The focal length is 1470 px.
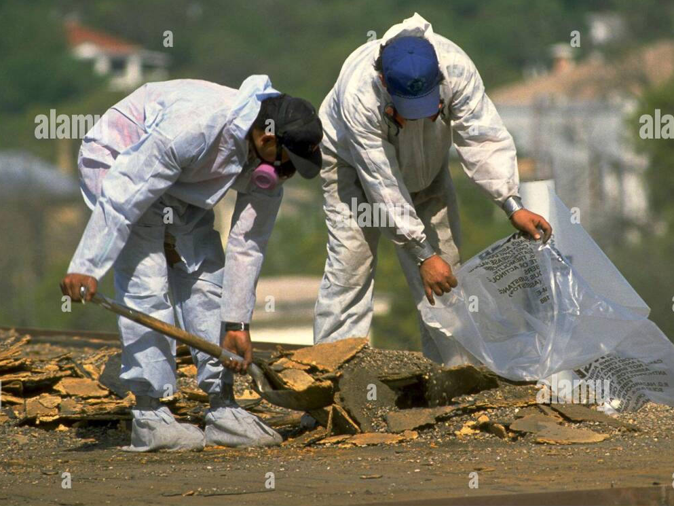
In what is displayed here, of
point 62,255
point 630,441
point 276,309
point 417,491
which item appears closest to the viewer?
point 417,491

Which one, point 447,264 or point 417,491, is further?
point 447,264

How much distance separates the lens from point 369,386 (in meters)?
5.56

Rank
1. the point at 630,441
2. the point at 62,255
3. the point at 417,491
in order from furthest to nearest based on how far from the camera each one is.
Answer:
the point at 62,255 → the point at 630,441 → the point at 417,491

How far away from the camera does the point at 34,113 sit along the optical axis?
220 ft

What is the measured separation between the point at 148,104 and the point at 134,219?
1.49 ft

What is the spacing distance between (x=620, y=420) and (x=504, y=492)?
1.39 m

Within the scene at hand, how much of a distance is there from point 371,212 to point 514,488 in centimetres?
177

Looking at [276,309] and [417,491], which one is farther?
[276,309]

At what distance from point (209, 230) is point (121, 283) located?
1.42 feet

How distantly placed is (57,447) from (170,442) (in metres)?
0.58

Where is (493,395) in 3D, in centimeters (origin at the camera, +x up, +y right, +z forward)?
(-56, 61, 575)

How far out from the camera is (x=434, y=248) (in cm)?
600

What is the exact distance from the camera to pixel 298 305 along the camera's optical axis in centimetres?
2853

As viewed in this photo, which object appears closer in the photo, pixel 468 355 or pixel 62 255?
pixel 468 355

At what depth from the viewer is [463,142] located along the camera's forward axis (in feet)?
18.4

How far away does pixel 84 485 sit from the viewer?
4.62 meters

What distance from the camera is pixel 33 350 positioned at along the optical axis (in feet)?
25.0

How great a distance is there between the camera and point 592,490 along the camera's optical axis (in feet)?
13.3

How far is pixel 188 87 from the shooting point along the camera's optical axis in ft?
16.6

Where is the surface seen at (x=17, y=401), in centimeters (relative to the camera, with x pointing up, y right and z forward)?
(-62, -134, 621)

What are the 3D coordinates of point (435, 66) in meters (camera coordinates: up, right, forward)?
(0.66, 0.35, 5.19)

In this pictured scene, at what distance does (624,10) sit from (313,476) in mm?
75307
